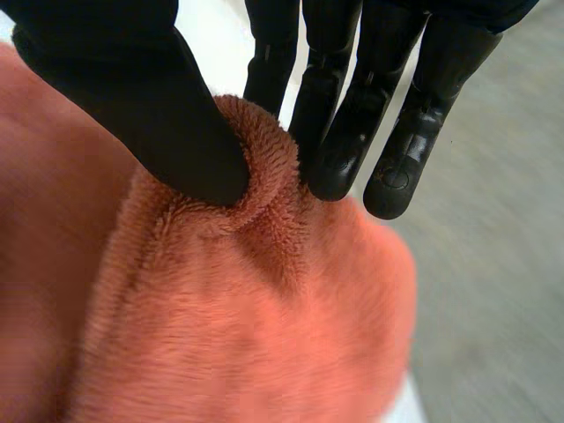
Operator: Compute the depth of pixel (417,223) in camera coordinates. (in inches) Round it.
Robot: 27
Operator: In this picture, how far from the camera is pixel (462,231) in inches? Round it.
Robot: 25
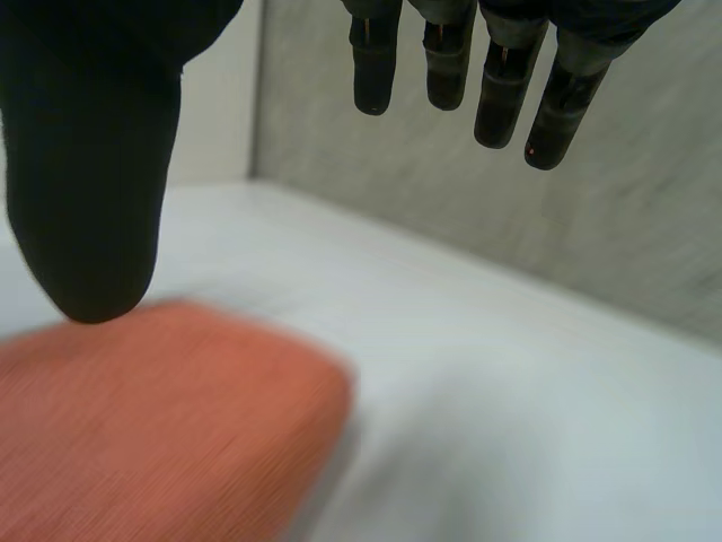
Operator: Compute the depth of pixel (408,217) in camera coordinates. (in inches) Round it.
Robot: 29
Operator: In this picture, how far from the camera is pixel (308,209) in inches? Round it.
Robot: 30
